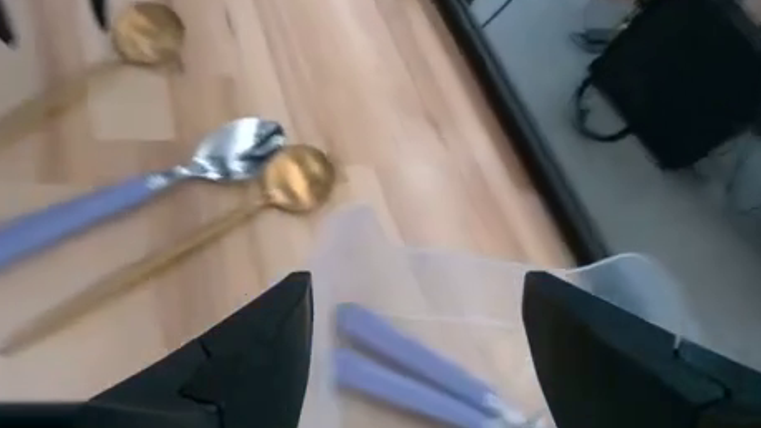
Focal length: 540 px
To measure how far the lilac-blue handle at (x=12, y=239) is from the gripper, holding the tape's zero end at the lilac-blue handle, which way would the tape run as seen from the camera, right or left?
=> right
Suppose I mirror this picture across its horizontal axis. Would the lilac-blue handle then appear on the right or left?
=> left
